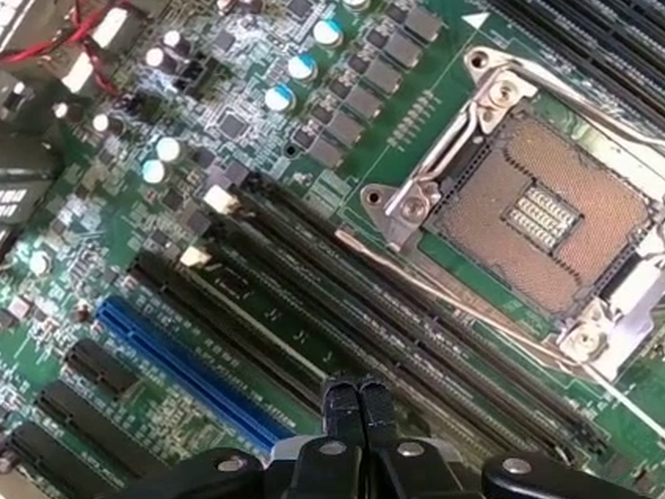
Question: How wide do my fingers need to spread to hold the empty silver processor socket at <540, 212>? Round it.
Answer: 6 centimeters.

